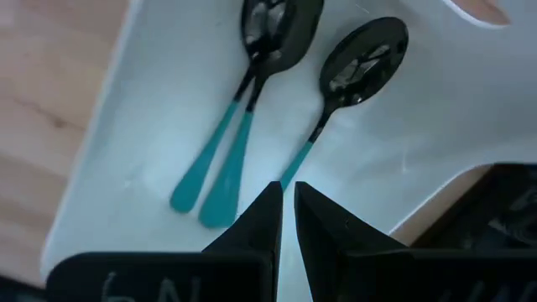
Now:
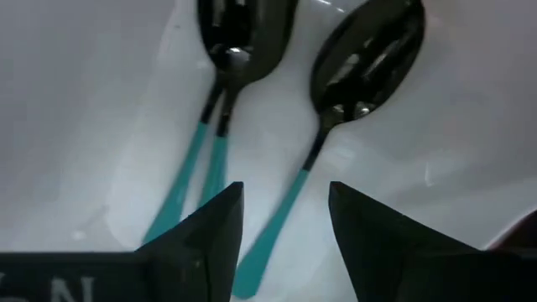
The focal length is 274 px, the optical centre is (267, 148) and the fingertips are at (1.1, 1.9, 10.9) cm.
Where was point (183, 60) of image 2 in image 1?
[222, 48]
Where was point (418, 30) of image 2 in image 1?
[403, 45]
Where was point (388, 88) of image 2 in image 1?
[378, 85]
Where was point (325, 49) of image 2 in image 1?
[335, 54]
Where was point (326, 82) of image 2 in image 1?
[332, 77]
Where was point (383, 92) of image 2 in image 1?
[373, 88]
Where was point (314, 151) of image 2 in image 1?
[319, 127]
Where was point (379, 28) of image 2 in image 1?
[374, 44]
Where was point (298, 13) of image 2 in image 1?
[320, 19]
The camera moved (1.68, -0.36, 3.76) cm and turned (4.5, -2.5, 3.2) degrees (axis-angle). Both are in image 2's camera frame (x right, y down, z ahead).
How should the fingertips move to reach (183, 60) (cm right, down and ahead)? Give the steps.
Match in image 1: (222, 48)
Lens distortion: small
With the camera's turn undone = (222, 48) rotated by (-4.5, 2.5, -3.2) degrees = (230, 75)
Parallax in x = 230 - 183 = 47 px
Pixels from centre = 230 - 267 = -37 px
Depth = (focal length × move right - pixels from centre × move ahead) / parallax = (274 × 1.68 - (-37) × 3.76) / 47 = (460.32 - (-139.12)) / 47 = 599.44 / 47 = 12.8 cm
Right of the camera = (x - centre x) × depth / focal length = (183 - 267) × 12.8 / 274 = -3.9 cm
Down from the camera = (y - centre y) × depth / focal length = (60 - 148) × 12.8 / 274 = -4.1 cm
From the fingertips = (right, down, depth) - fingertips = (-3.9, -4.1, 12.8) - (1.1, 1.9, 10.9) = (-5.0, -6.0, 1.9) cm
Between the fingers? no
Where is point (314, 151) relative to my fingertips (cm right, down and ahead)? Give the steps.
Match in image 1: (319, 127)
Lens distortion: small
With the camera's turn undone = (319, 127) rotated by (-4.5, 2.5, -3.2) degrees = (331, 145)
Parallax in x = 331 - 314 = 17 px
Pixels from centre = 331 - 267 = 64 px
Depth = (focal length × move right - pixels from centre × move ahead) / parallax = (274 × 1.68 - 64 × 3.76) / 17 = (460.32 - 240.64) / 17 = 219.68 / 17 = 12.9 cm
Right of the camera = (x - centre x) × depth / focal length = (314 - 267) × 12.9 / 274 = 2.2 cm
Down from the camera = (y - centre y) × depth / focal length = (151 - 148) × 12.9 / 274 = 0.1 cm
From the fingertips = (right, down, depth) - fingertips = (2.2, 0.1, 12.9) - (1.1, 1.9, 10.9) = (1.1, -1.8, 2.0) cm
Between the fingers? no
